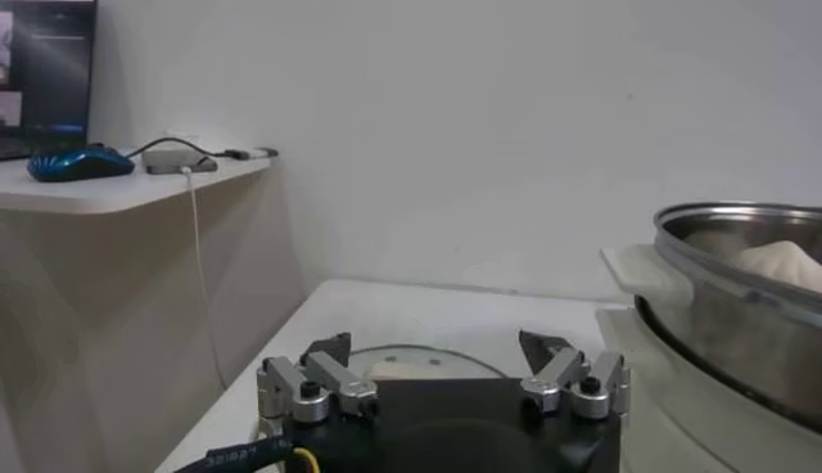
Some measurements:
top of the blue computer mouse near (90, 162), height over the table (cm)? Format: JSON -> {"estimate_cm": 24.1}
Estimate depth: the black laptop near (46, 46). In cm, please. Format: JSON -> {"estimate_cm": 67.7}
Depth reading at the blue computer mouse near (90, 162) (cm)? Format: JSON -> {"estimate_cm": 46.2}
